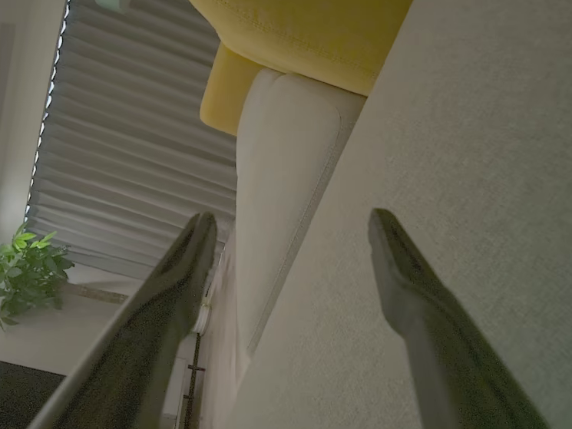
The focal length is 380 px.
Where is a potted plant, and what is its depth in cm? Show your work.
Position in the image: (28, 262)
Edges: (13, 238), (38, 306)
Apparent size = sqrt((38 - 13)**2 + (306 - 238)**2) = 72 px
Physical size ~ 64.6 cm
Depth = focal length * physical size / apparent size = 380 * 64.6 / 72 = 340.9 cm
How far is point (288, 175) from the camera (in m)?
0.738
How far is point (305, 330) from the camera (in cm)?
35.4
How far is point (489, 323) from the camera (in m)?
0.173
